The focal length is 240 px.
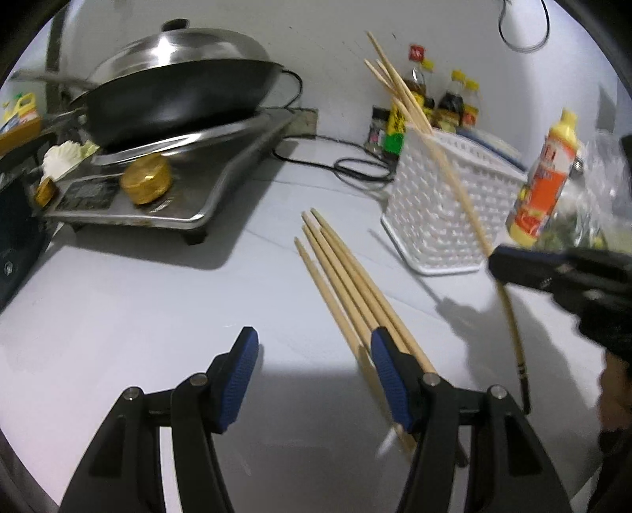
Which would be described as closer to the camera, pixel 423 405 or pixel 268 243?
pixel 423 405

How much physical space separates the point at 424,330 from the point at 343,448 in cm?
10.5

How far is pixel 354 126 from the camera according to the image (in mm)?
498

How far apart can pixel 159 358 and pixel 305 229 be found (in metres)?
0.178

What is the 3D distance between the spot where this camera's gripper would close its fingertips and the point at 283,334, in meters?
0.035

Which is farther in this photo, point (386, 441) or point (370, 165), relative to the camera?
point (370, 165)

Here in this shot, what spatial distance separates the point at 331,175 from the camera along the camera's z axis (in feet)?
1.163

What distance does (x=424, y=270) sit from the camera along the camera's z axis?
0.665ft

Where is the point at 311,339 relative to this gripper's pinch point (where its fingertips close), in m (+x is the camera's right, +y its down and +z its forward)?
(-0.001, 0.012, 0.026)

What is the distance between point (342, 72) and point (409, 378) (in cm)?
58.4

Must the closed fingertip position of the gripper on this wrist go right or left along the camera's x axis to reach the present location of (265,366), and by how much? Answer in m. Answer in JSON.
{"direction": "left", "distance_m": 0.029}

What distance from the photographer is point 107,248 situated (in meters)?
0.203

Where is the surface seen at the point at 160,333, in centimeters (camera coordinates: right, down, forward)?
(-11.0, 4.6, 14.6)

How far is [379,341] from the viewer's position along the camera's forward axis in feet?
0.352

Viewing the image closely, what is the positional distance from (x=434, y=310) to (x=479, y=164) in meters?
0.120

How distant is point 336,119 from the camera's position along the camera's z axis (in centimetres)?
49.1

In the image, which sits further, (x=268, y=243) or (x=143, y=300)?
(x=268, y=243)

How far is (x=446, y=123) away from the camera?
39.0 cm

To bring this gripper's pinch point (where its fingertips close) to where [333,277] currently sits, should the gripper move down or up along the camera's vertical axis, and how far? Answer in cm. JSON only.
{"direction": "up", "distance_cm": 2.8}

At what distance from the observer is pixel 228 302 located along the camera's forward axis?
172 millimetres

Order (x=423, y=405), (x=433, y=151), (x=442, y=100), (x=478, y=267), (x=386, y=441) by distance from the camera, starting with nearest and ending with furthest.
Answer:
(x=423, y=405), (x=386, y=441), (x=433, y=151), (x=478, y=267), (x=442, y=100)

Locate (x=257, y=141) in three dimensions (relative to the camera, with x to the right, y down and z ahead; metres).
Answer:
(-0.055, -0.128, 0.214)

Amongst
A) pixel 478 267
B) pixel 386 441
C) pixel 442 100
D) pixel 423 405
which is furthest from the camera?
pixel 442 100

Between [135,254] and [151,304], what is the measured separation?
7.8cm

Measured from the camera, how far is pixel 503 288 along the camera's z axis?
0.114 metres

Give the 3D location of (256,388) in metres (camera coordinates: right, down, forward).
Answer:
(-0.034, 0.071, 0.129)

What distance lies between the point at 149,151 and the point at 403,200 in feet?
0.871
